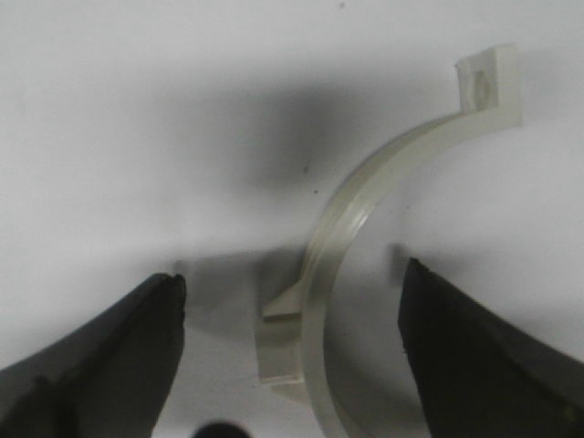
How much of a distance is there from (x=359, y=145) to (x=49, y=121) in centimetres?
8.7

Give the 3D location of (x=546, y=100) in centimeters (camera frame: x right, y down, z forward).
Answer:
(7.5, -2.9, 13.4)

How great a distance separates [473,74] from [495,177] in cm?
3.1

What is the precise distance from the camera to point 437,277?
110mm

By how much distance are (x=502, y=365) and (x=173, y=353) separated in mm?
74

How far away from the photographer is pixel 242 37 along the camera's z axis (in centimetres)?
12.6

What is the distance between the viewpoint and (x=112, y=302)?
0.13 m

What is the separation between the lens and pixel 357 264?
0.13 m

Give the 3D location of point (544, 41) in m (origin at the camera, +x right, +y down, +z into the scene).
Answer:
(0.073, -0.046, 0.132)

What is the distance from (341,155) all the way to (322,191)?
1.2 cm

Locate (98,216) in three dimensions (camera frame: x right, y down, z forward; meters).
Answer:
(-0.055, 0.005, 0.127)

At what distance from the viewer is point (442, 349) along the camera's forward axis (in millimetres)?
99

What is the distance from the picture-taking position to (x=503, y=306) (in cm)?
13.9

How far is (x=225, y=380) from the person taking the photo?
0.439ft

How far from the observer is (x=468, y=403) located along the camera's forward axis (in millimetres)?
88

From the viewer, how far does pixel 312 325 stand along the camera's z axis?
0.384 ft

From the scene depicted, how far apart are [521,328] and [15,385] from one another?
0.443 ft

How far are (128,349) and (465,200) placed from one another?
0.10 metres
